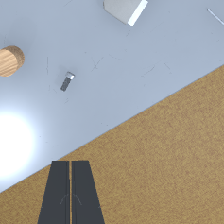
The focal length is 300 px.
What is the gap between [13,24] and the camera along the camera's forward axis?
0.38m

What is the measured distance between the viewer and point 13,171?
437mm

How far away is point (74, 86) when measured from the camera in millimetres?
409

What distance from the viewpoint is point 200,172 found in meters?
1.34

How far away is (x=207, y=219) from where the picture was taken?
4.668ft

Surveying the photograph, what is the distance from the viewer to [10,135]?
0.42 metres
